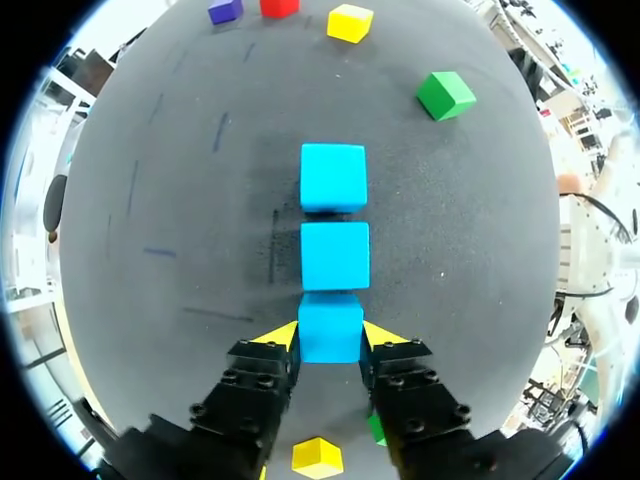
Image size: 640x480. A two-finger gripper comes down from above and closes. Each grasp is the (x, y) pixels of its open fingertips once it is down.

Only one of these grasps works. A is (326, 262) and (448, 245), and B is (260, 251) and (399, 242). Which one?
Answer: B

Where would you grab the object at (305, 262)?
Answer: [[284, 253], [378, 252]]

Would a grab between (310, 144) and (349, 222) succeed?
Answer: No

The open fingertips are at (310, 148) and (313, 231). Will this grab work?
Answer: No

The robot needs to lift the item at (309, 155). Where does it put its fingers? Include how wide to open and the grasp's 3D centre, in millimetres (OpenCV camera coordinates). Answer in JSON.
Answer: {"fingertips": [[281, 187], [375, 189]], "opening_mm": 53, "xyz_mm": [0, -32, 114]}

